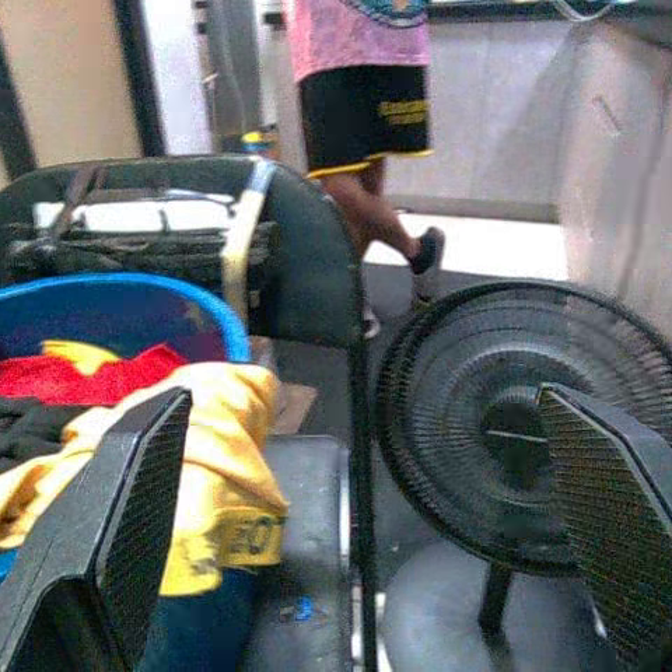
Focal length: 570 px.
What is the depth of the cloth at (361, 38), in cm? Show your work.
Physical size ≈ 29.6 cm
Edge pixels: (290, 41), (425, 36)
Size in pixels = √((425 − 290)² + (41 − 36)²) = 135 px
Distance = focal length × physical size ÷ size in pixels = 570 × 29.6 ÷ 135 = 125.0 cm
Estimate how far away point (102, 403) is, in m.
0.429
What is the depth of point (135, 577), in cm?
7.8
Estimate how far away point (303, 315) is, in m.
0.555
